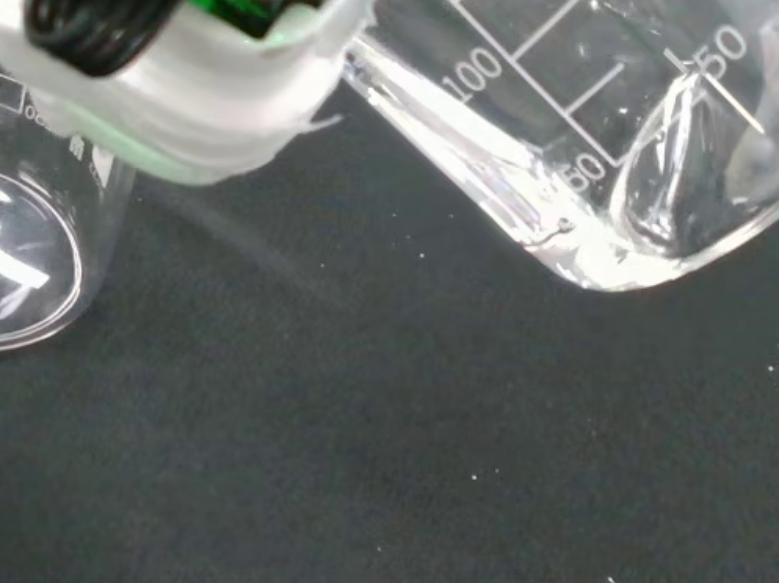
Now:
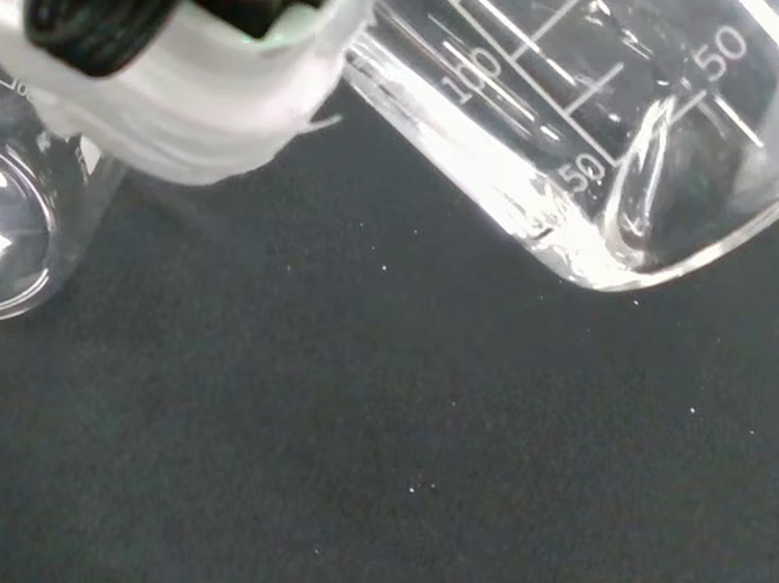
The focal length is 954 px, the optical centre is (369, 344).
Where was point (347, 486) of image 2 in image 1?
[404, 479]
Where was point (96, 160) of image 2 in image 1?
[108, 172]
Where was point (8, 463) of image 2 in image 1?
[49, 485]
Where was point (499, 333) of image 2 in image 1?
[551, 309]
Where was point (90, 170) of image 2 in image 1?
[104, 183]
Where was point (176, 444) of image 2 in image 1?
[221, 451]
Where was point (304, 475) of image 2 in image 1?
[358, 472]
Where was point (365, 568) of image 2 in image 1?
[433, 561]
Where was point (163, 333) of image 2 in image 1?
[198, 341]
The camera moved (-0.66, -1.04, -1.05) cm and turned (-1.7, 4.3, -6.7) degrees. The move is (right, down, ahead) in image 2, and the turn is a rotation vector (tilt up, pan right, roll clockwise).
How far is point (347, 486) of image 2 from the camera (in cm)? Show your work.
Same point in image 1: (404, 479)
Lens distortion: small
Without the rotation = (404, 479) rotated by (1.7, -4.3, 6.7) degrees = (318, 449)
Parallax in y = 449 − 486 = -37 px
Pixels from centre = 449 − 344 = 105 px
Depth = (focal length × move down − pixels from centre × move ahead) ÷ parallax = (954 × (-1.04) − 105 × (-1.05)) ÷ (-37) = (-992.16 − (-110.25)) ÷ (-37) = -881.91 ÷ (-37) = 23.8 cm
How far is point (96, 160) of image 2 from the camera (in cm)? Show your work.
Same point in image 1: (108, 172)
Lens distortion: small
Without the rotation = (108, 172) rotated by (1.7, -4.3, 6.7) degrees = (52, 104)
Parallax in y = 104 − 160 = -56 px
Pixels from centre = 104 − 344 = -240 px
Depth = (focal length × move down − pixels from centre × move ahead) ÷ parallax = (954 × (-1.04) − (-240) × (-1.05)) ÷ (-56) = (-992.16 − 252) ÷ (-56) = -1244.16 ÷ (-56) = 22.2 cm
